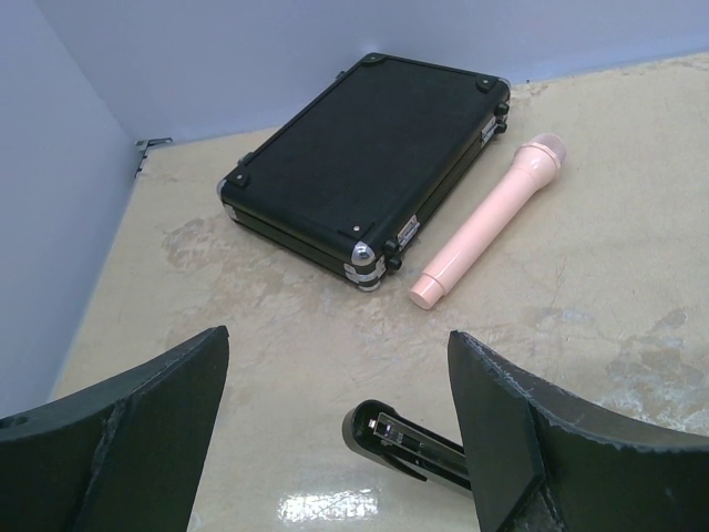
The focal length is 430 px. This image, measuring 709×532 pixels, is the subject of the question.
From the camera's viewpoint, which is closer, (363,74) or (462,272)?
(462,272)

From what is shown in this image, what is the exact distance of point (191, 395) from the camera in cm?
11.3

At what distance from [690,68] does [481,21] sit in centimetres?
27.0

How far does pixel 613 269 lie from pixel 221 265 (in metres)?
0.39

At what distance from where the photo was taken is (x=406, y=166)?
1.400 feet

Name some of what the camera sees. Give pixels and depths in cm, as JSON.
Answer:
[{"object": "pink cylinder", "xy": [493, 216], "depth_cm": 40.9}, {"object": "black case", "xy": [366, 145], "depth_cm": 45.7}]

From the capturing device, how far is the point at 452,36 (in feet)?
1.85

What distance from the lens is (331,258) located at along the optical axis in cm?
40.4

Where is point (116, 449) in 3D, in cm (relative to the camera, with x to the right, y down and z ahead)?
(-4.5, 3.3, 7.8)

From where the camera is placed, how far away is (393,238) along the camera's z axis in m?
0.39

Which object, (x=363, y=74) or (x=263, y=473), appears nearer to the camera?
(x=263, y=473)

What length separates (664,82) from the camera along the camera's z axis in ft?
1.75

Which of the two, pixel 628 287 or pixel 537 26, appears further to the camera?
pixel 537 26

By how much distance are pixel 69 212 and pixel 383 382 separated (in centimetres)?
43.2

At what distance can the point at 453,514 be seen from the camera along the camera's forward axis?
0.30 meters

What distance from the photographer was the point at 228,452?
1.145ft

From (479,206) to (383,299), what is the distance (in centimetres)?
13.0

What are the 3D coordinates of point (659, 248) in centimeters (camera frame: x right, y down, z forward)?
(27.5, -1.9, 39.5)
